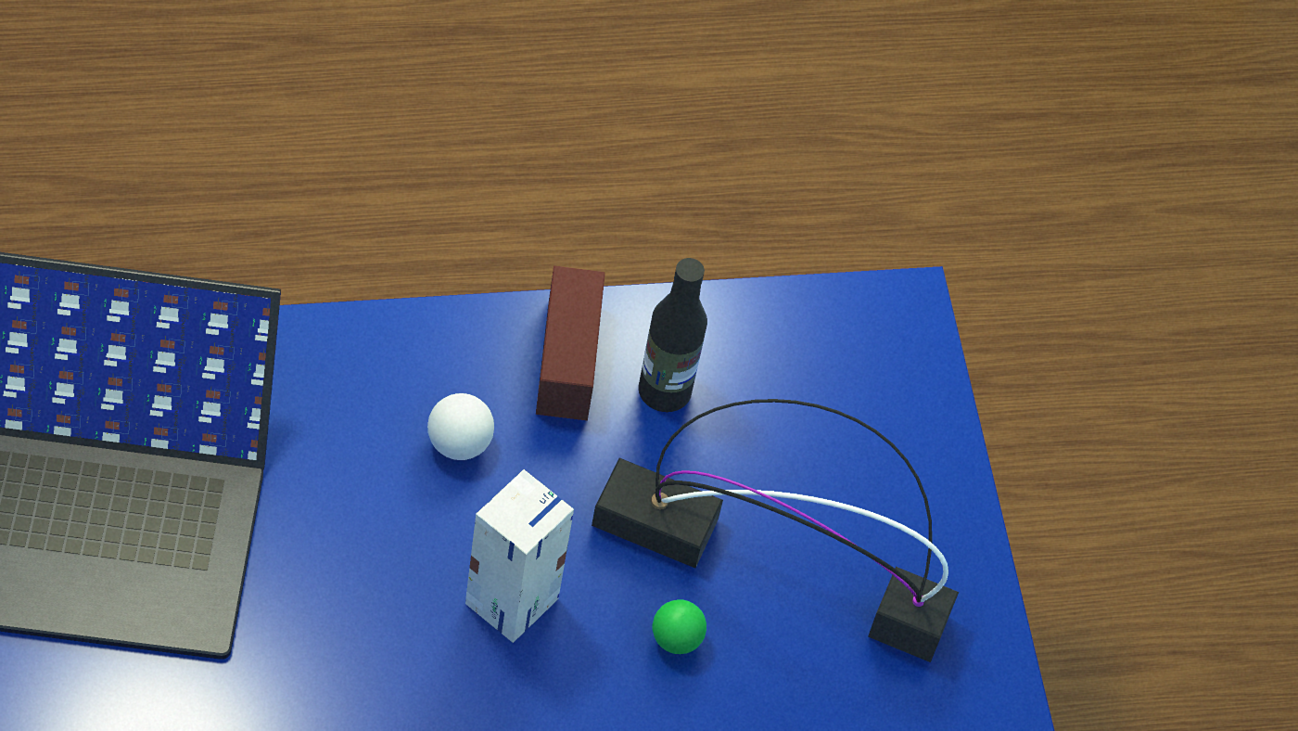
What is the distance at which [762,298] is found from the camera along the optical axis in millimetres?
3391

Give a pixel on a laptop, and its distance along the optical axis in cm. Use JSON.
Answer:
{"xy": [130, 452], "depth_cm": 317.6}

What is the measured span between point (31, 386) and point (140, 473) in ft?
0.478

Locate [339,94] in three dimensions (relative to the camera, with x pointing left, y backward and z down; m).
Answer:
(0.453, -4.374, -0.398)

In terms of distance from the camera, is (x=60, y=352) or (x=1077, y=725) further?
(x=1077, y=725)

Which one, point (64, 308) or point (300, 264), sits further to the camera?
point (300, 264)

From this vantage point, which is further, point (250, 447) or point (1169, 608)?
point (1169, 608)

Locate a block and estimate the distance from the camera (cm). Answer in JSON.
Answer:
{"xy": [570, 343], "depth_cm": 324.4}

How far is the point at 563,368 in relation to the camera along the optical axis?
322.5cm

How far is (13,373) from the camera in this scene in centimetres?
313.8

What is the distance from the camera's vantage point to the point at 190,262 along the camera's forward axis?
13.718ft

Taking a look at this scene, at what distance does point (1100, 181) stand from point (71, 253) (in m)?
1.508

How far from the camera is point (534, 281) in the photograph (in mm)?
4228

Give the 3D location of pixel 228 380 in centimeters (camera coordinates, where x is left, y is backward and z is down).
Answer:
(44.2, -313.8, 1.6)

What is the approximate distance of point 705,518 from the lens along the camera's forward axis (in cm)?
317.1

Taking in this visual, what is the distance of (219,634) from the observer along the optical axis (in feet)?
10.070

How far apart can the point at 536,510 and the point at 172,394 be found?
436mm

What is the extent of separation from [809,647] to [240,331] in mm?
683

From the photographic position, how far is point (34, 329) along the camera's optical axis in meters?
3.116
